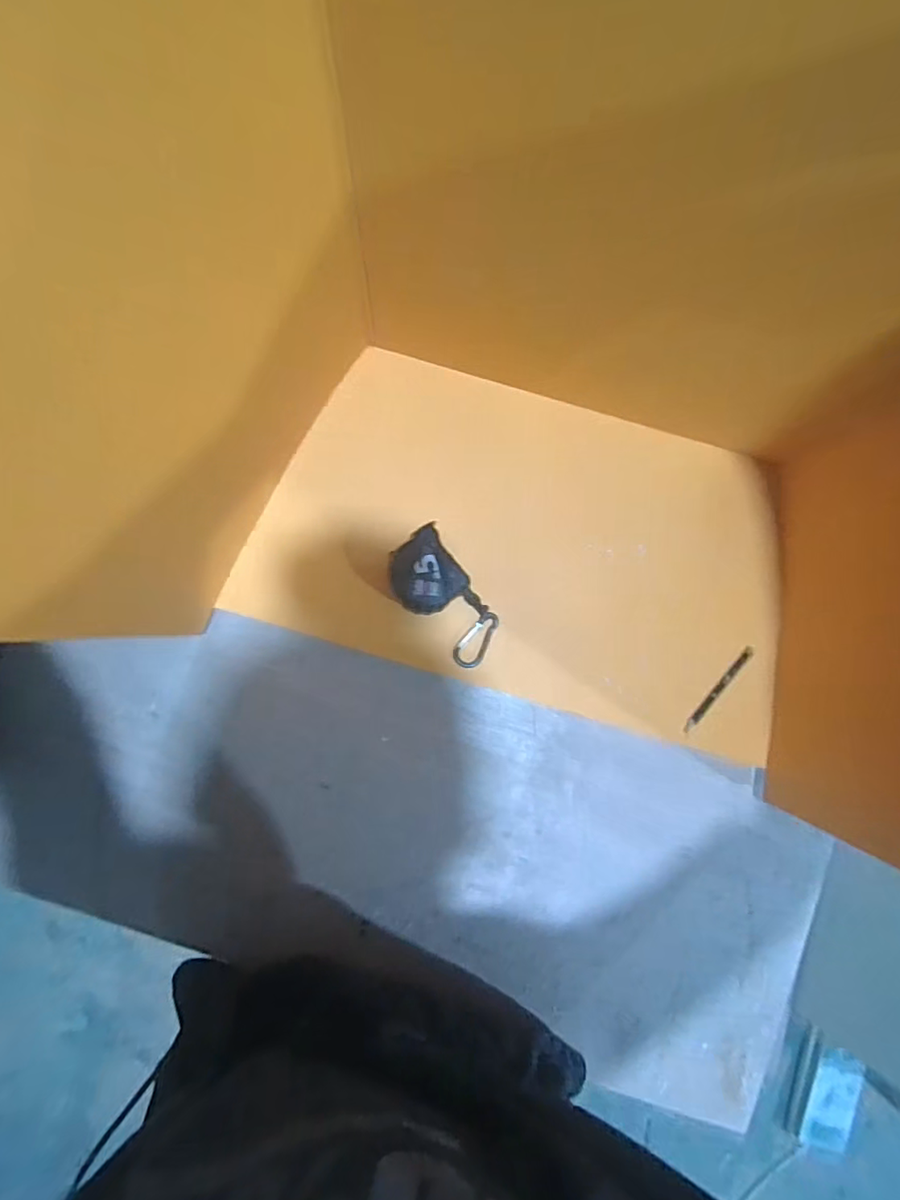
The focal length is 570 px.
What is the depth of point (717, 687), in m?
0.567
